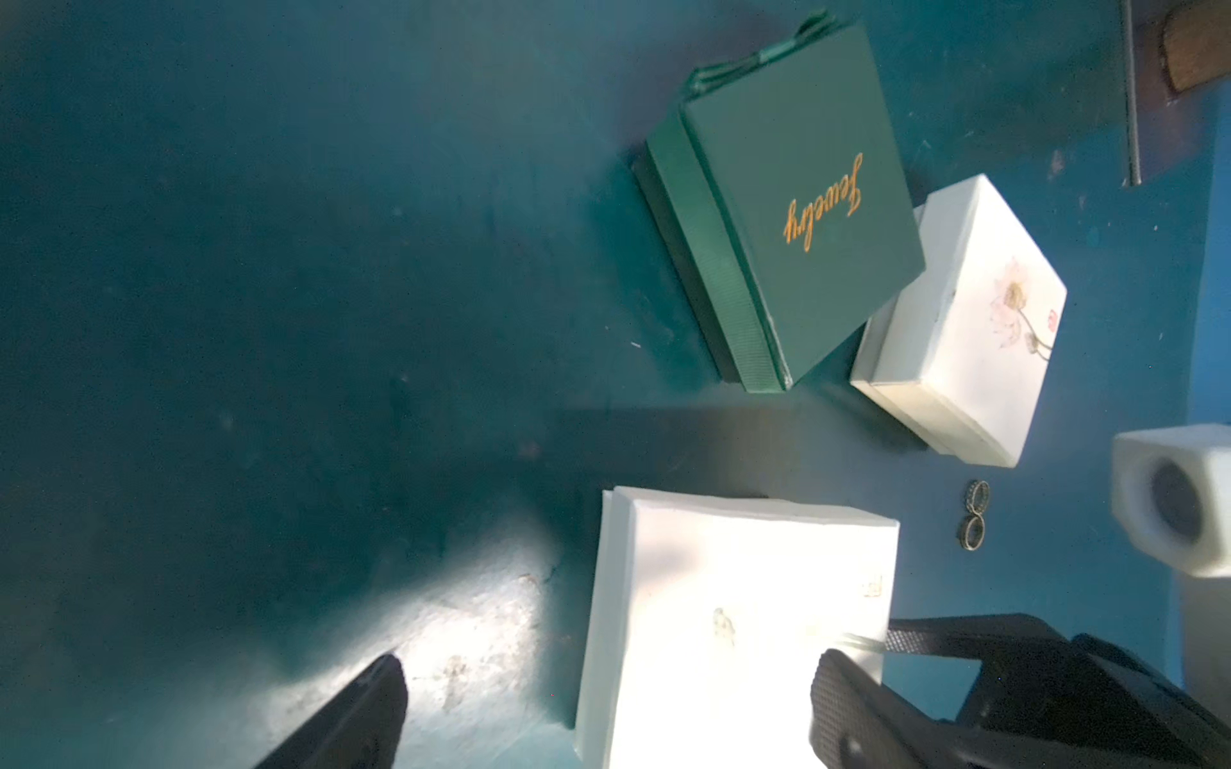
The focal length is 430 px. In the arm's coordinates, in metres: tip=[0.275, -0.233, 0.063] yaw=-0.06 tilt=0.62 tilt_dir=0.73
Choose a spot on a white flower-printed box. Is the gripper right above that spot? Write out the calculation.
White flower-printed box: pixel (967, 319)
Spot straight below the gripper: (539, 567)
Error right in the picture ≈ 0.164 m
Error up in the picture ≈ 0.080 m
Picture right, in the arm's axes = (cos(yaw), sin(yaw)) = (cos(-0.06), sin(-0.06)) = (0.998, -0.060)
Picture up, in the arm's axes = (-sin(yaw), cos(yaw)) = (0.060, 0.998)
Move = error right * picture right + error up * picture up = 0.164 * (0.998, -0.060) + 0.080 * (0.060, 0.998) = (0.168, 0.070) m
Target = tip + move = (0.275, -0.233) + (0.168, 0.070) = (0.443, -0.163) m
Length of the move = sqrt(0.168^2 + 0.070^2) = 0.182 m
Lined up (within 0.02 m)? 0.182 >= 0.02, so no
